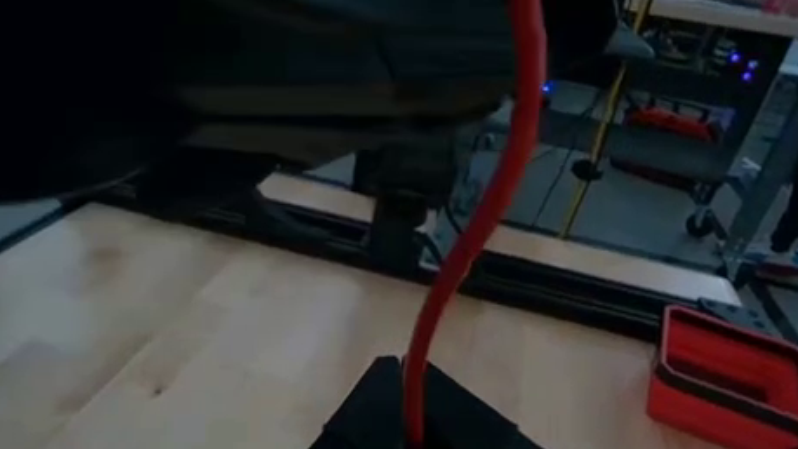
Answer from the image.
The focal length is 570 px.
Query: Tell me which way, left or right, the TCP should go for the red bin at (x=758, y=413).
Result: right
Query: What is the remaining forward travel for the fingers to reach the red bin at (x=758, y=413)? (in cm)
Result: 24.6
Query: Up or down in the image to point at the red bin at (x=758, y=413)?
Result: down
